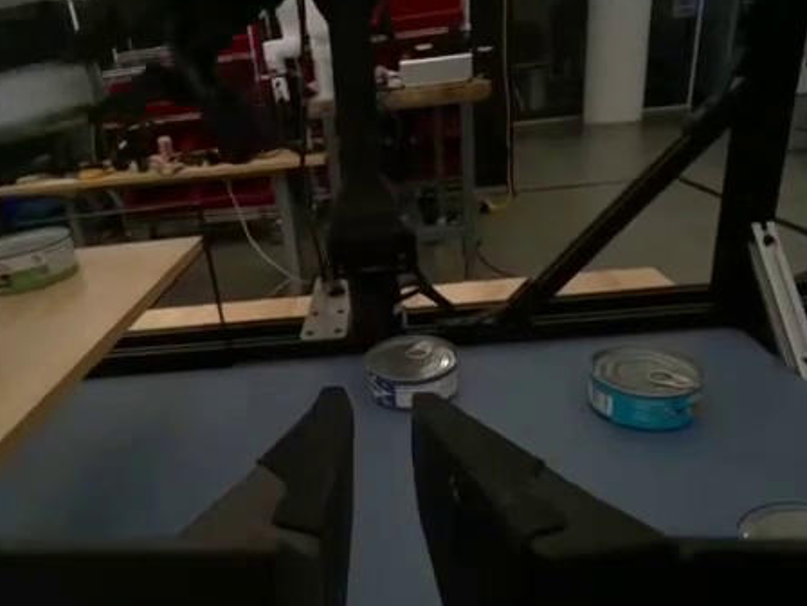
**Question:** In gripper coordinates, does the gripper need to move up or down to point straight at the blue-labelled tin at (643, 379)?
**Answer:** down

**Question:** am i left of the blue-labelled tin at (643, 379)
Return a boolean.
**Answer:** true

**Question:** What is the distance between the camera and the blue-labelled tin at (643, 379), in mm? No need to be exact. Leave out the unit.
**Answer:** 460

